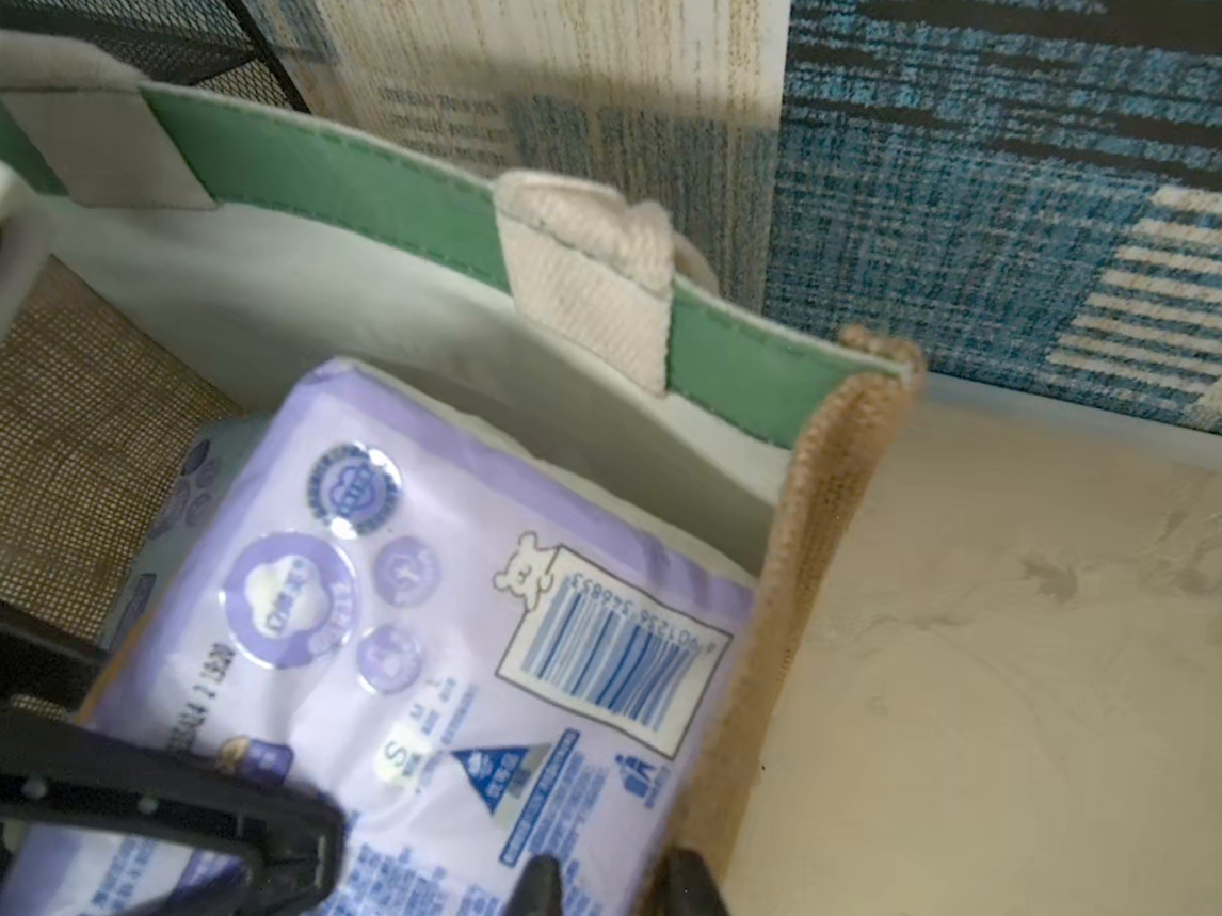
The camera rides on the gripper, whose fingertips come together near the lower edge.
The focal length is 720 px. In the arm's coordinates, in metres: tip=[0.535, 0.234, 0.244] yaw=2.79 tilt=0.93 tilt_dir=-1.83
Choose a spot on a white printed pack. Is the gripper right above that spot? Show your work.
White printed pack: pixel (429, 639)
Where the gripper would land: (617, 908)
Error right in the picture ≈ -0.040 m
Error up in the picture ≈ 0.041 m
Picture right, in the arm's axes = (cos(yaw), sin(yaw)) = (cos(2.79), sin(2.79)) = (-0.939, 0.344)
Picture up, in the arm's axes = (-sin(yaw), cos(yaw)) = (-0.344, -0.939)
Move = error right × picture right + error up × picture up = -0.040 × (-0.939, 0.344) + 0.041 × (-0.344, -0.939) = (0.023, -0.052) m
Target = tip + move = (0.535, 0.234) + (0.023, -0.052) = (0.558, 0.182) m
Length of the move = √(0.023² + (-0.052)²) = 0.057 m
Lined up (within 0.02 m)? 0.057 ≥ 0.02, so no
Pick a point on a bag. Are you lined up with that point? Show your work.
Bag: pixel (258, 243)
Where the gripper would land: (617, 908)
Error right in the picture ≈ -0.095 m
Error up in the picture ≈ 0.138 m
Picture right, in the arm's axes = (cos(yaw), sin(yaw)) = (cos(2.79), sin(2.79)) = (-0.939, 0.344)
Picture up, in the arm's axes = (-sin(yaw), cos(yaw)) = (-0.344, -0.939)
Move = error right × picture right + error up × picture up = -0.095 × (-0.939, 0.344) + 0.138 × (-0.344, -0.939) = (0.042, -0.162) m
Target = tip + move = (0.535, 0.234) + (0.042, -0.162) = (0.577, 0.072) m
Length of the move = √(0.042² + (-0.162)²) = 0.167 m
Lined up (within 0.02 m)? 0.167 ≥ 0.02, so no
